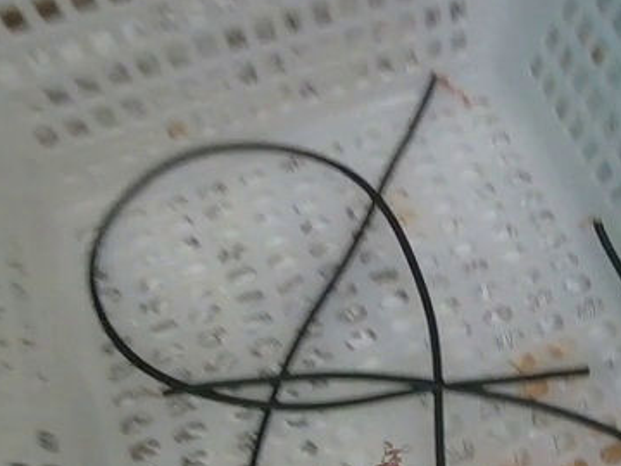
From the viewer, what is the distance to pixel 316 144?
0.267 meters

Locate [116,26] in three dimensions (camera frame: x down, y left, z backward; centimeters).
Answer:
(-6.7, 6.2, -23.0)

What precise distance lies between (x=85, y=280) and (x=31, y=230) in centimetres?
2.6

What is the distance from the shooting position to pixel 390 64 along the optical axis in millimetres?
267

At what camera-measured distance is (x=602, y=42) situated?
0.219 meters

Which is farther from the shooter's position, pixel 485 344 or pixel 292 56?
pixel 292 56

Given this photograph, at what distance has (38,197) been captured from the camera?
0.834 feet

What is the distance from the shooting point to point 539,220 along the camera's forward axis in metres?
0.244

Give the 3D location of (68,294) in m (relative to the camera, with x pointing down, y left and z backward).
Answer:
(0.022, 0.085, -0.247)

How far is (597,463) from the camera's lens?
202 mm

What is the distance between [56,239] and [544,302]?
177 mm

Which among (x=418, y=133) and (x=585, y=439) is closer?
(x=585, y=439)

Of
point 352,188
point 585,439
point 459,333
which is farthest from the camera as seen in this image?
point 352,188

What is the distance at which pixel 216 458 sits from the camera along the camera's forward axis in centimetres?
21.8

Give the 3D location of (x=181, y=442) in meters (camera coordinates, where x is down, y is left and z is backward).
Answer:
(0.069, 0.042, -0.222)

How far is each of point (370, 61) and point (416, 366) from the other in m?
0.120

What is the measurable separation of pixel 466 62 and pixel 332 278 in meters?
0.106

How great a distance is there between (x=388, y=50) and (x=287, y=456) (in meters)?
0.155

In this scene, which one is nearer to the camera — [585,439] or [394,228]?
[585,439]

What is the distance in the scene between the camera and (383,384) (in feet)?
0.727

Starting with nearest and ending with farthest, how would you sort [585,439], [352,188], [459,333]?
1. [585,439]
2. [459,333]
3. [352,188]

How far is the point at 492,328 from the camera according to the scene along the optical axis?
0.226 m
